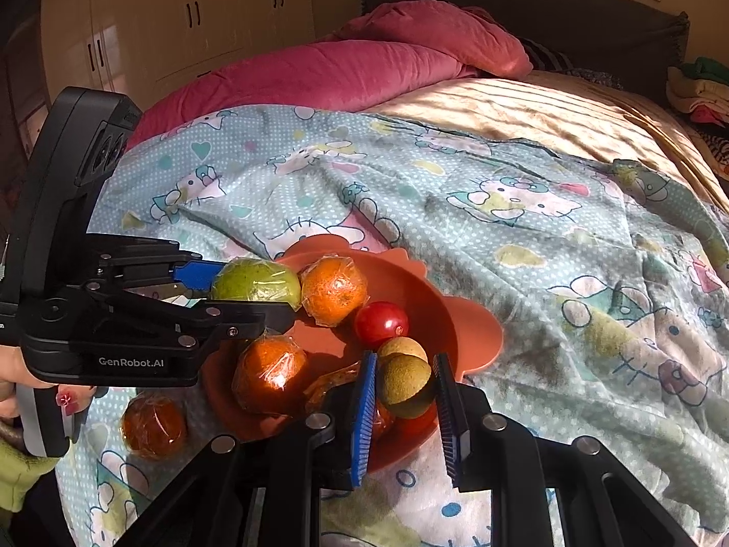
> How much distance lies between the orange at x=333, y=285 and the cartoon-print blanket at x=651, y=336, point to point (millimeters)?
I get 194 millimeters.
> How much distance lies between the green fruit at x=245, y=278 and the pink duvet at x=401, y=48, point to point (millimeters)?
I get 704 millimeters.
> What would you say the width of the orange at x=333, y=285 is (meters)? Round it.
It's about 0.04 meters across.
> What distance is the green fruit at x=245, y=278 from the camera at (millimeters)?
I'd estimate 156 millimeters.
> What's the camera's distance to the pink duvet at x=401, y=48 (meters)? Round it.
Estimated at 0.58 meters.
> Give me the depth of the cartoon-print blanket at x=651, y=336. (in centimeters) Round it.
Somewhere near 15 centimeters.
